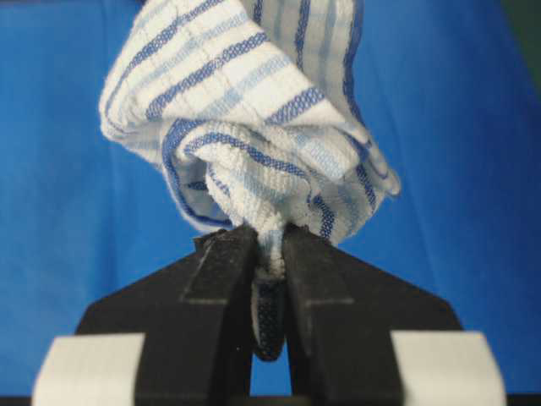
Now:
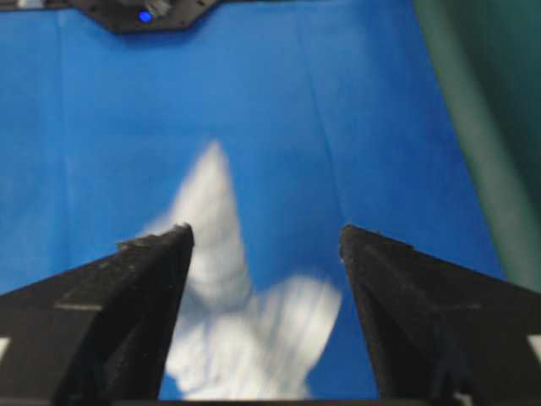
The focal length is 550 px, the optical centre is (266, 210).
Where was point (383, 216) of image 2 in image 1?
[467, 198]
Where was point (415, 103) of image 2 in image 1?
[500, 74]
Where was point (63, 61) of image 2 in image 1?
[114, 48]
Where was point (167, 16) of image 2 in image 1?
out of view
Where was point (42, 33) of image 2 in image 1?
[94, 22]
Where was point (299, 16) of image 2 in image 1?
out of view
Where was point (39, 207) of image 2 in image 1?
[85, 195]
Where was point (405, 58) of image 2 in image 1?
[485, 27]
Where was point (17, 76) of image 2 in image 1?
[67, 65]
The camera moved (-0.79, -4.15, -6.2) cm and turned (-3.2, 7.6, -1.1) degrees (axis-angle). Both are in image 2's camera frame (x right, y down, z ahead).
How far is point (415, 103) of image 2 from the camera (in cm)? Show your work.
Match in image 1: (500, 74)
Lens distortion: small
Without the rotation = (500, 74) rotated by (3.2, -7.6, 1.1) degrees = (423, 52)
Disparity in y = 52 - 103 = -51 px
Pixels from centre = 52 - 210 = -158 px
Depth = (focal length · move down - pixels from centre · move ahead) / disparity = (550 · (-4.15) - (-158) · (-6.2)) / (-51) = (-2282.5 - 979.6) / (-51) = -3262.1 / (-51) = 64.0 cm
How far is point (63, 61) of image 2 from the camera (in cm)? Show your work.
Match in image 1: (114, 48)
Lens distortion: small
Without the rotation = (114, 48) rotated by (3.2, -7.6, 1.1) degrees = (32, 1)
Disparity in y = 1 - 61 = -60 px
Pixels from centre = 1 - 210 = -209 px
Depth = (focal length · move down - pixels from centre · move ahead) / disparity = (550 · (-4.15) - (-209) · (-6.2)) / (-60) = (-2282.5 - 1295.8) / (-60) = -3578.3 / (-60) = 59.6 cm
